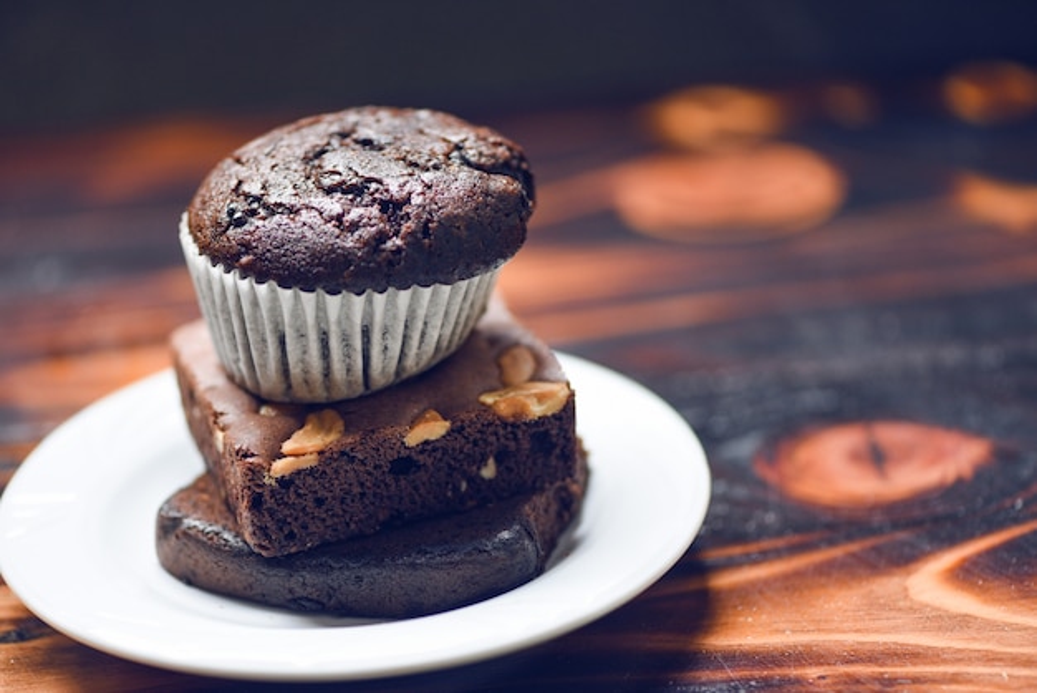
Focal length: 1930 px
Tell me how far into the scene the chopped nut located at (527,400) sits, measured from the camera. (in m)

Around 0.389 m

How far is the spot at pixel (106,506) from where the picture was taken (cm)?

Around 40.9 cm

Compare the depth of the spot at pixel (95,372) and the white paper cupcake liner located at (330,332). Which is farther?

The spot at pixel (95,372)

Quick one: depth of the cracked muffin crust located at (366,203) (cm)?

Around 37.6 cm

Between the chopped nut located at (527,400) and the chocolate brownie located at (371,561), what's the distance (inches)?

Around 1.8 in

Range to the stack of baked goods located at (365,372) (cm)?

Around 38.9 cm

